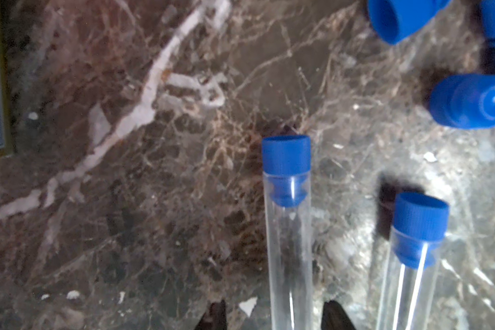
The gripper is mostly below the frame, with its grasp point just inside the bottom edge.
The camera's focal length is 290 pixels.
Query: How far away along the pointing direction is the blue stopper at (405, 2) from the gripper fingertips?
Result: 2.2 centimetres
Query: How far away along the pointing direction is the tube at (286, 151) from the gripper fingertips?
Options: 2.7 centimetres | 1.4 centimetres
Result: 1.4 centimetres
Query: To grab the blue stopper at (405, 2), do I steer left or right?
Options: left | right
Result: right
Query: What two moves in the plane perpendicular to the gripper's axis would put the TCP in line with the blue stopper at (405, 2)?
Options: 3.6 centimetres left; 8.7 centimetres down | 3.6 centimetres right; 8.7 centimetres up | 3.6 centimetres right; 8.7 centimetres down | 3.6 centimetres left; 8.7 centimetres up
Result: 3.6 centimetres right; 8.7 centimetres up
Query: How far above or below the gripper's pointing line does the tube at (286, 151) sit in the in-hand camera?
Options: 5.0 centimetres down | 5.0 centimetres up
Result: 5.0 centimetres up
